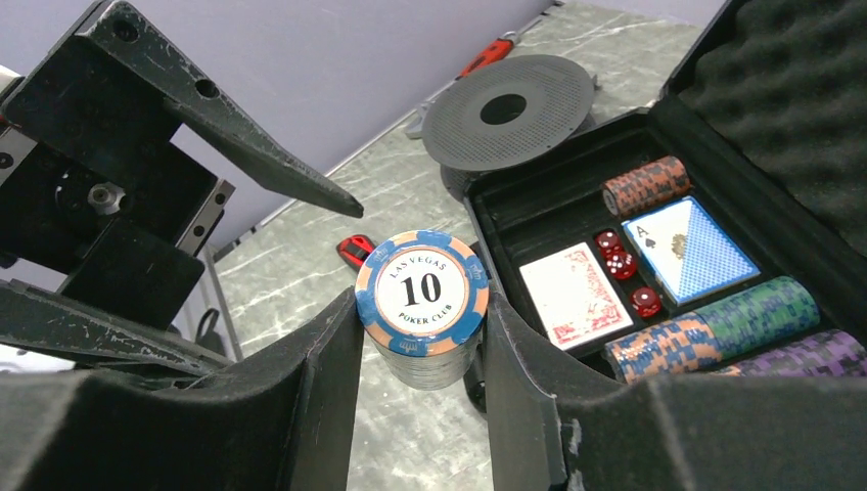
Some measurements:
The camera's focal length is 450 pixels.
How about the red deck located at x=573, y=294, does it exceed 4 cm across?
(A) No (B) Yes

(B) Yes

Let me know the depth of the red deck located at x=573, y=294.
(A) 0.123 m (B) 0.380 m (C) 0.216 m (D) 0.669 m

(B) 0.380 m

